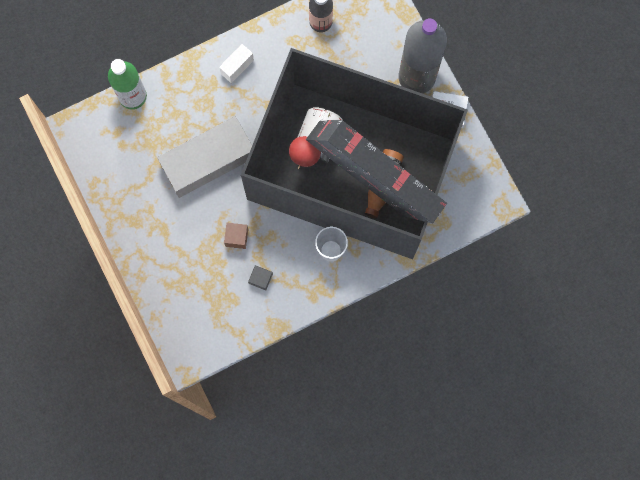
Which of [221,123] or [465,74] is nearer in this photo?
[221,123]

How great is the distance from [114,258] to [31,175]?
112.5 centimetres

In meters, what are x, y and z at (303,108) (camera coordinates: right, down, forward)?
(-0.038, -0.304, 2.670)

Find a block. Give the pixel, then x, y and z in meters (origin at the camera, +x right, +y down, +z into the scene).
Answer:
[236, 63], at (-0.191, -0.404, 2.644)

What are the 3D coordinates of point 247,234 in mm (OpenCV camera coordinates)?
(-164, -12, 2606)

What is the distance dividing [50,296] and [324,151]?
1402mm

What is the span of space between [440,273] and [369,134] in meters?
0.989

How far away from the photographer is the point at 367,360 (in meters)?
3.494

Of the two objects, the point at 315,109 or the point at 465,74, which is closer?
the point at 315,109

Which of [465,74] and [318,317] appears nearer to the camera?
[318,317]

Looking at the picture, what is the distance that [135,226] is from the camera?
2.616 m

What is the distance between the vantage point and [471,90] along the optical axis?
12.029 feet

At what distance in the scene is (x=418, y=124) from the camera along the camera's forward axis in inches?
103.69

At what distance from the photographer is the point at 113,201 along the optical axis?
2.628m

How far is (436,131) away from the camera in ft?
8.646

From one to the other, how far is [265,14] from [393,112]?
395mm

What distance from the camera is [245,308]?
257.9 centimetres

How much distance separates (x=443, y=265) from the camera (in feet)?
11.657
